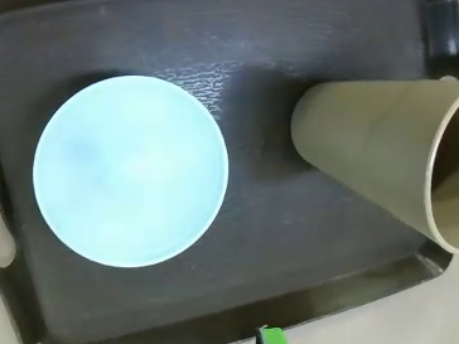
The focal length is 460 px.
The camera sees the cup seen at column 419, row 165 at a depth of 184 mm.
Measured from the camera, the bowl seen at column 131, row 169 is 269 mm away.
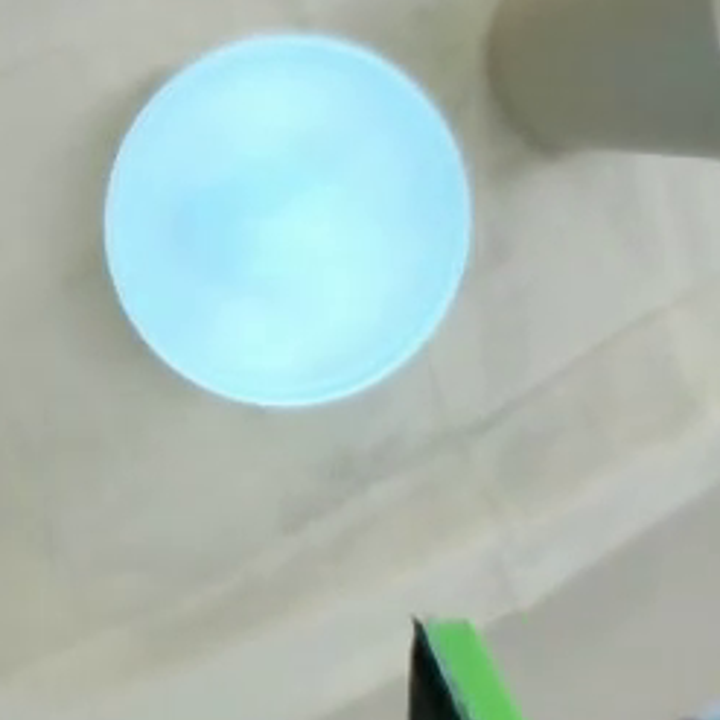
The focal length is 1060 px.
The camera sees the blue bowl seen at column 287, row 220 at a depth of 330 mm.
